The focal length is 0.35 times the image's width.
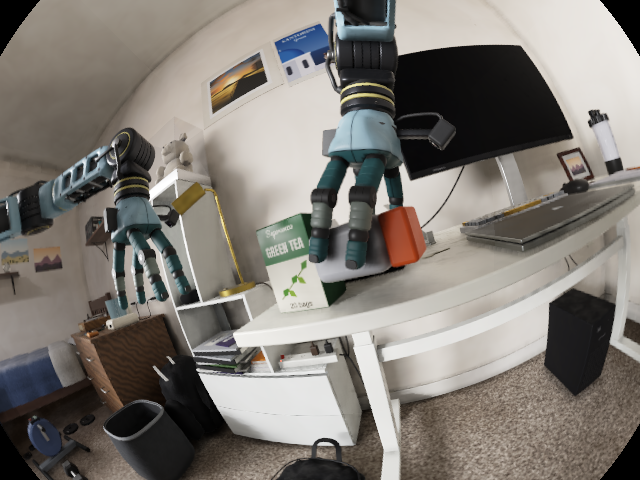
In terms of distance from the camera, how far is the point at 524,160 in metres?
0.609

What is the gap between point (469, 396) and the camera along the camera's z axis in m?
0.635

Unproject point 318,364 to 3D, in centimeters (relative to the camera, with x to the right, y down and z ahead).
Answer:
(-0.5, 41.3, 65.9)

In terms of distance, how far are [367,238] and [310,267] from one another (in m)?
0.097

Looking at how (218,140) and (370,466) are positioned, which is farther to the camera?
(218,140)

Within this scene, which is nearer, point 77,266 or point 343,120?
point 343,120

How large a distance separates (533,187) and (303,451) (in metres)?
1.468

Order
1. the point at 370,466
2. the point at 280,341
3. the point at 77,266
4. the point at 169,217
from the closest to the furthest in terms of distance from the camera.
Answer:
1. the point at 280,341
2. the point at 169,217
3. the point at 370,466
4. the point at 77,266

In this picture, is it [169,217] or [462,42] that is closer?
[169,217]

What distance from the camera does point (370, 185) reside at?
164 millimetres

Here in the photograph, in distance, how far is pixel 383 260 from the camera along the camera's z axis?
0.173m

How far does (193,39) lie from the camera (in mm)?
1040

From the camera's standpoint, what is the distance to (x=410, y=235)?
16.1 cm

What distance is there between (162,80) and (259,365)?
6.731 feet

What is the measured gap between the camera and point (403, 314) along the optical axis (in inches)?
7.11

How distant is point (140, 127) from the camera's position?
118.5 cm

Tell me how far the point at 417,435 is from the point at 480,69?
1.322m

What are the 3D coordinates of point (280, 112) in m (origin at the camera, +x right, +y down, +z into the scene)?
(-0.177, -0.570, 0.872)

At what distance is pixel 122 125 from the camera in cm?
129.1

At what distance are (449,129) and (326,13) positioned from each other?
1323 mm

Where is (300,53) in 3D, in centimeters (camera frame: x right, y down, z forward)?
(-9.7, -92.8, 83.1)

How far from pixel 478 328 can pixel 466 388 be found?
606 millimetres

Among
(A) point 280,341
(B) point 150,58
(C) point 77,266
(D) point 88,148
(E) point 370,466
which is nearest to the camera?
(A) point 280,341
